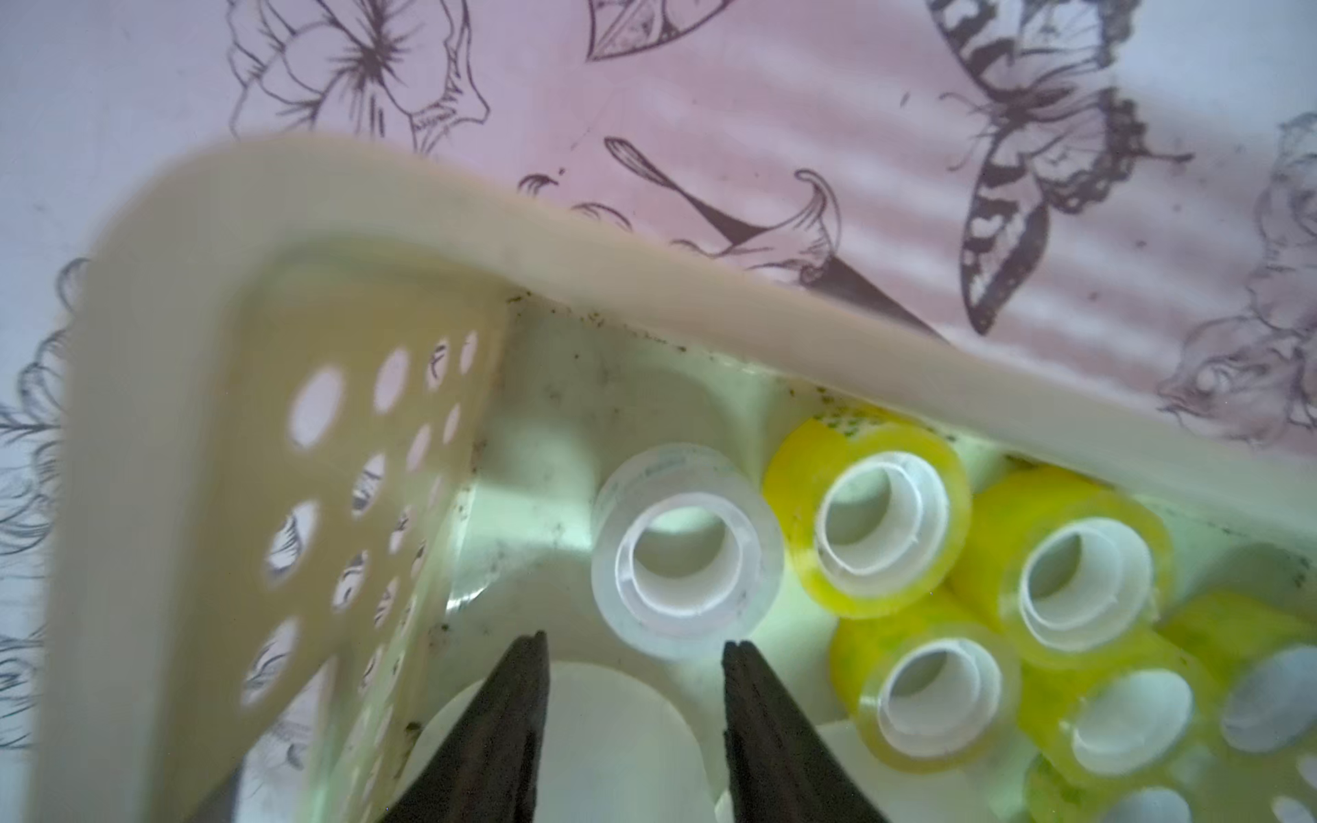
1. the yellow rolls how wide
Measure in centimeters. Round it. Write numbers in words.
Five centimetres
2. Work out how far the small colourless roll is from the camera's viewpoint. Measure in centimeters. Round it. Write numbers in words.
Thirteen centimetres
